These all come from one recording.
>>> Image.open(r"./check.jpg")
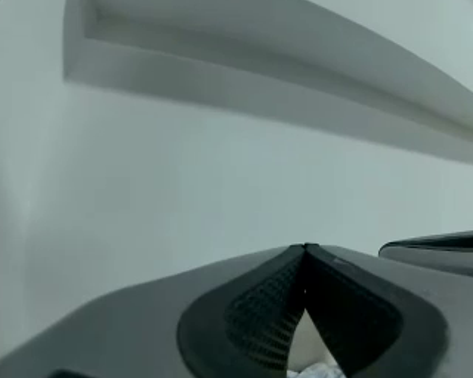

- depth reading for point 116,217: 33.6 cm.
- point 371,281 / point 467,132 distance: 94.6 cm.
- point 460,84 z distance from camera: 32.0 cm.
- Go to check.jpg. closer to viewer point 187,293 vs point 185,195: Point 187,293.
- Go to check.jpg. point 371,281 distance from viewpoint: 6.6 cm.
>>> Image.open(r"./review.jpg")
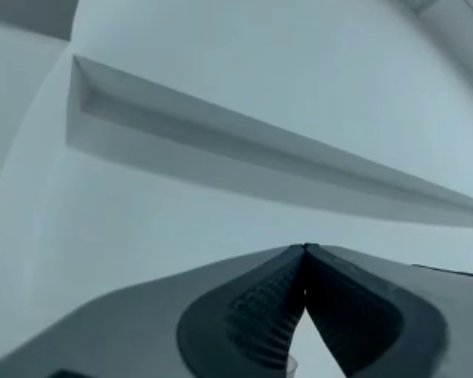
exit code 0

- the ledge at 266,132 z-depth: 52.9 cm.
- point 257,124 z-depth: 50.0 cm.
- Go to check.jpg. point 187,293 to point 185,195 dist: 29.0 cm.
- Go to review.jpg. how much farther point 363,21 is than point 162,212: 15.9 cm.
